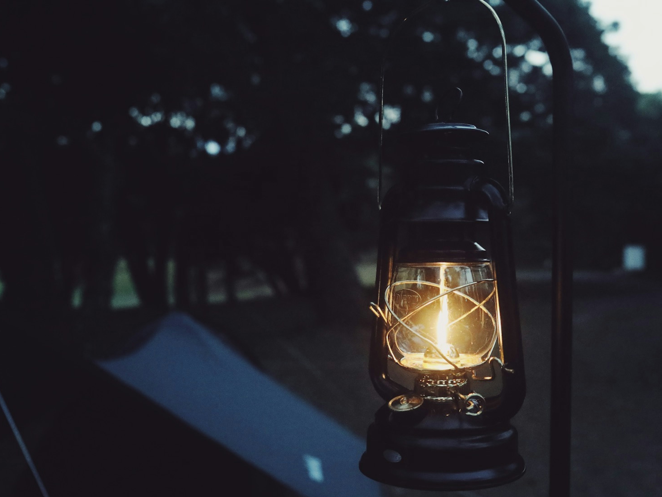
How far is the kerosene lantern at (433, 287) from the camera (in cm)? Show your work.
Edge pixels: (448, 90), (446, 489)
True size: about 29.0 cm
Size in the image = sqrt((448 - 446)^2 + (489 - 90)^2) = 399 px
Focal length: about 720 px
Depth = focal length * true size / size in the image = 720 * 29.0 / 399 = 52.3 cm
